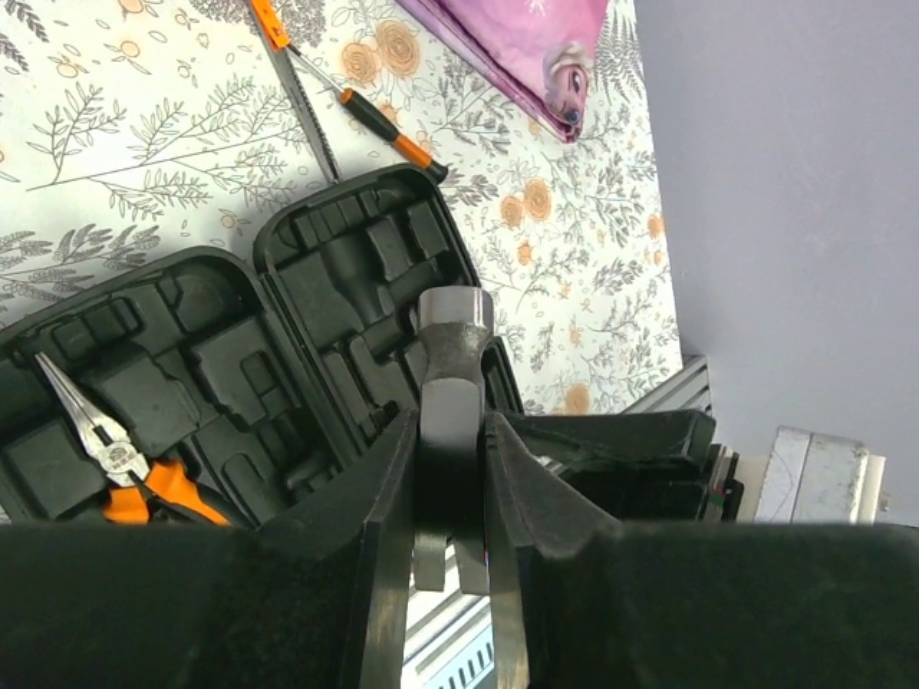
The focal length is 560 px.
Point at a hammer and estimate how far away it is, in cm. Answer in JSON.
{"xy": [454, 315], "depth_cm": 13.9}
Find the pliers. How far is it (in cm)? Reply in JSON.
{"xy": [141, 481], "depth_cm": 27.2}
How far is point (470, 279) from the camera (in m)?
0.416
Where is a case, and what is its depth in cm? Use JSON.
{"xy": [266, 373], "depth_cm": 31.8}
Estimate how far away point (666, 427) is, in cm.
22.3
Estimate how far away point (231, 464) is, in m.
0.318
